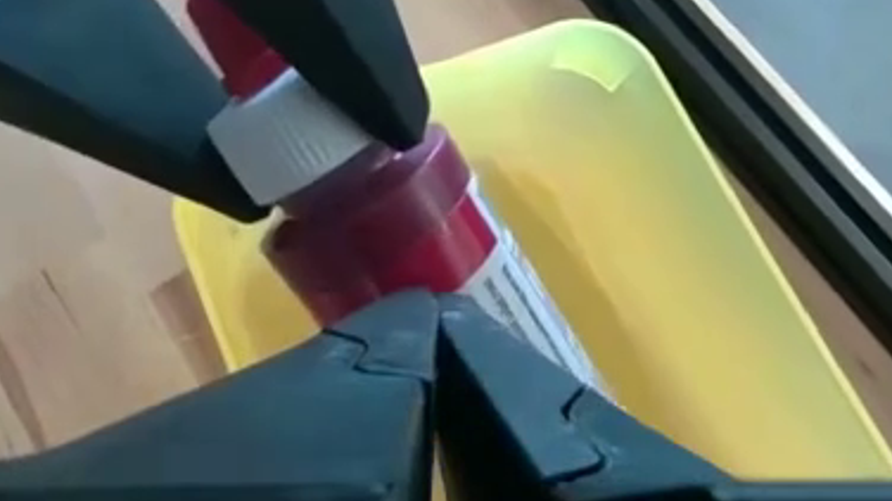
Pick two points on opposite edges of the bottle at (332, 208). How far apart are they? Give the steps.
True span ≈ 3.4 cm
Opposite edges: (263, 252), (449, 136)
Span in pixels = √((449 − 263)² + (252 − 136)²) = 219 px
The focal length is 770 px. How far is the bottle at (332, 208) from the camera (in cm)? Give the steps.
Distance = focal length × true span ÷ span in pixels = 770 × 3.4 ÷ 219 = 12.0 cm
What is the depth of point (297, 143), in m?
0.11
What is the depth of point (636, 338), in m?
0.23
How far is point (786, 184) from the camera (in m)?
0.25
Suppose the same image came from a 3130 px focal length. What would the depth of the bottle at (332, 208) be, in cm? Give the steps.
Distance = focal length × true span ÷ span in pixels = 3130 × 3.4 ÷ 219 = 48.6 cm
